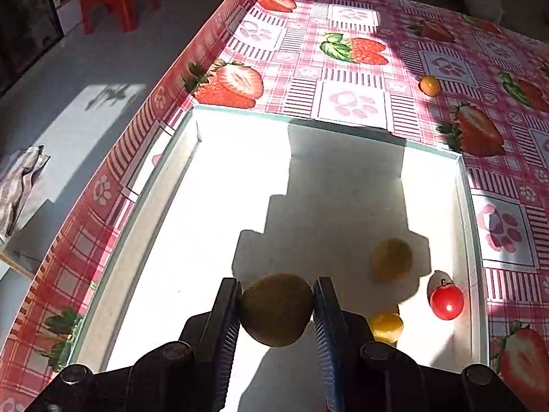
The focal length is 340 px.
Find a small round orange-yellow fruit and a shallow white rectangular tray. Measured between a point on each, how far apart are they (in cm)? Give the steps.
Small round orange-yellow fruit: pixel (393, 257), depth ~ 18.5 cm
Shallow white rectangular tray: pixel (247, 198), depth ~ 23.2 cm
Offset in the image plane ~ 9.4 cm
Depth offset = 23.2 - 18.5 = 4.7 cm
Distance = sqrt(offset in the image plane**2 + depth offset**2) = sqrt(9.4**2 + 4.7**2) = 10.5 cm
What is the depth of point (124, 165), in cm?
21.4
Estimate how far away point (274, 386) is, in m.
0.158
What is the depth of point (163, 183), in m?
0.216
